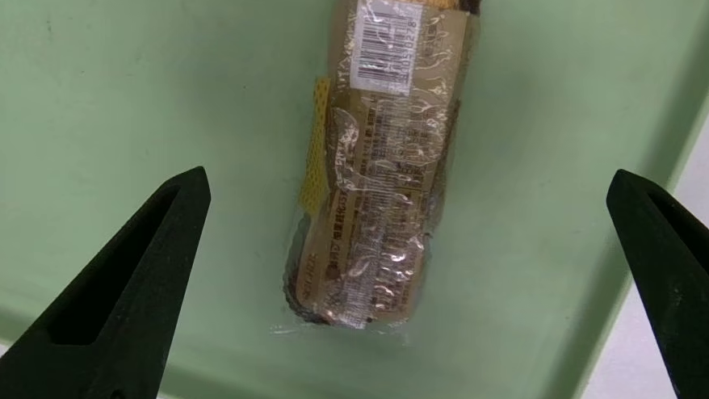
Of the two, the food at pixel (377,159) and the green tray at pixel (2,78), the one nearest the camera is the food.
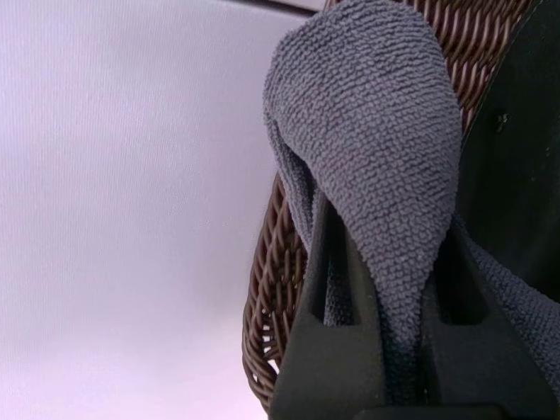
Of the two, the surface at (163,130) and the cloth at pixel (376,156), the one nearest the camera is the cloth at pixel (376,156).
